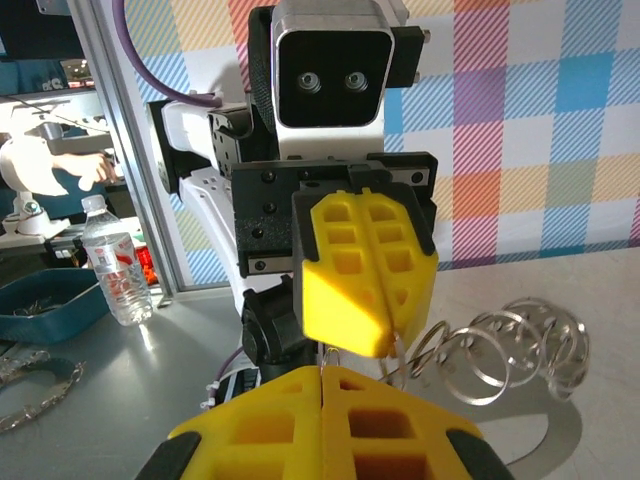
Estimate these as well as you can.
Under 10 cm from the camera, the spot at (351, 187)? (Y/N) N
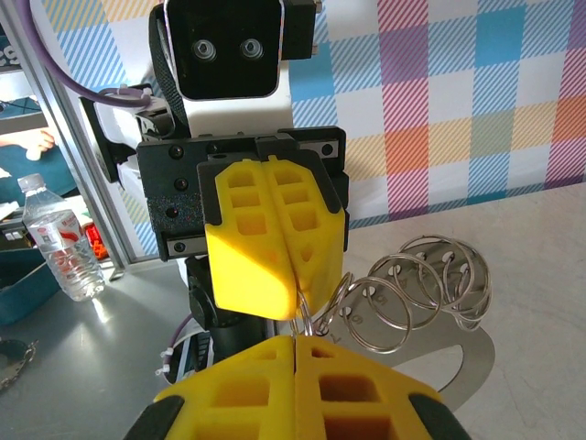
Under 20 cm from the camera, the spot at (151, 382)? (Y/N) N
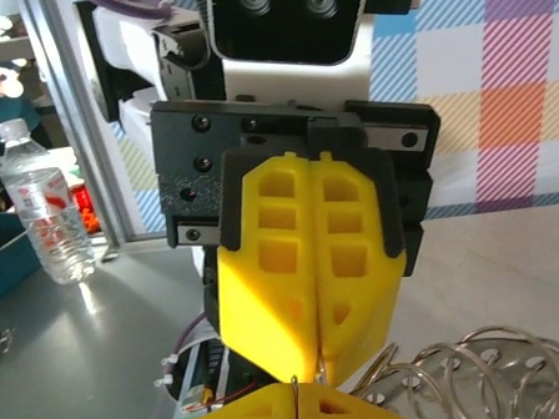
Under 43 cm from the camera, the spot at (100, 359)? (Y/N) N
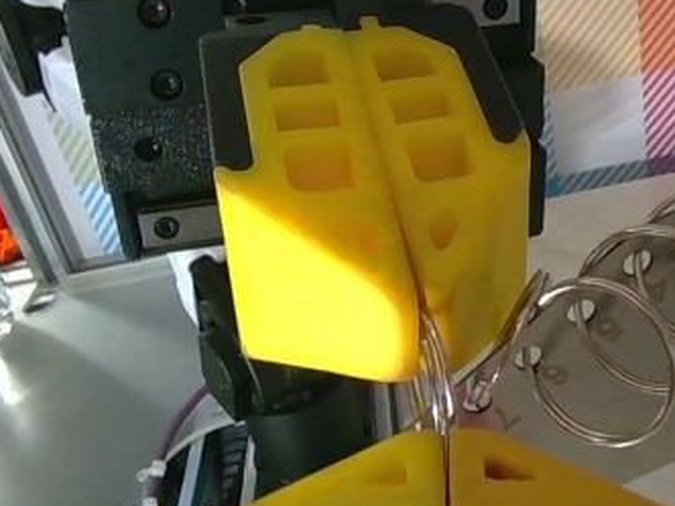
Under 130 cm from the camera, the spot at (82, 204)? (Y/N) Y
